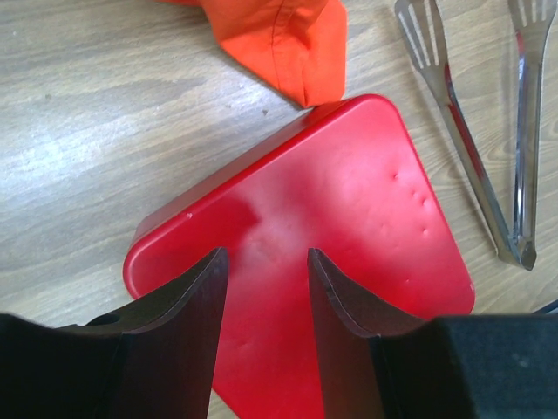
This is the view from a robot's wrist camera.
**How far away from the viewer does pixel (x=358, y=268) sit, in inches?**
8.3 inches.

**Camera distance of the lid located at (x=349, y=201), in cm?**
20.0 centimeters.

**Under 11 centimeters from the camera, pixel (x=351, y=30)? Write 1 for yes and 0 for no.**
0

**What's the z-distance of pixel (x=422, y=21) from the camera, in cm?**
23.6 centimeters.

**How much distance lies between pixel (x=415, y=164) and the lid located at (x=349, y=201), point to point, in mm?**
49 millimeters.

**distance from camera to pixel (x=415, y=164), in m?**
0.209 meters.

